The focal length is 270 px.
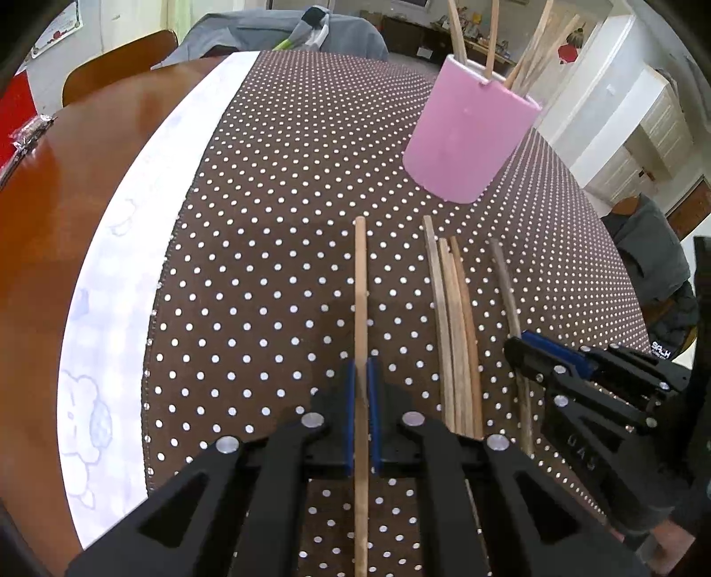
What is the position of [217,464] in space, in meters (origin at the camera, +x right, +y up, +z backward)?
(-0.037, -0.045, -0.056)

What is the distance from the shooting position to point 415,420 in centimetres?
7.8

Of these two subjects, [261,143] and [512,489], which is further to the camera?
[261,143]

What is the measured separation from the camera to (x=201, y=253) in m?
0.141

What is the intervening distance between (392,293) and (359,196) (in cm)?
7.9

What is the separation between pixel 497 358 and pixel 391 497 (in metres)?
0.106

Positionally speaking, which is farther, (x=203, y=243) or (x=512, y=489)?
(x=203, y=243)

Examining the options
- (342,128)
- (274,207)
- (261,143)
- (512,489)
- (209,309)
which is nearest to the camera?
(512,489)

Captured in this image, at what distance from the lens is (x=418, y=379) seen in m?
0.139

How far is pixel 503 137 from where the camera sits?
0.474 ft

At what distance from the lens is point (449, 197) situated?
20.8cm

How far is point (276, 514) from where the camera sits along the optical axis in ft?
0.142

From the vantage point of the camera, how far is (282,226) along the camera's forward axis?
0.528ft

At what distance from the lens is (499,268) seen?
7.48 inches

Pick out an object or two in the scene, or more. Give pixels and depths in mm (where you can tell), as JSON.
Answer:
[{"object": "chair", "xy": [119, 58]}, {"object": "light wooden chopstick", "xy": [361, 289], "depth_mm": 150}, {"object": "white cloth strip", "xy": [147, 221], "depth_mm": 140}, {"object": "pink holder", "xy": [468, 142], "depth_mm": 157}, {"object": "grey-brown chopstick", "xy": [504, 279], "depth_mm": 186}, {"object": "grey garment", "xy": [276, 31]}]

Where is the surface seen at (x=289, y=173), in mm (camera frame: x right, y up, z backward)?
(-50, 90, -183)

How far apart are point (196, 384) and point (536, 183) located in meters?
0.406

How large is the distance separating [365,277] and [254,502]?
0.422 feet
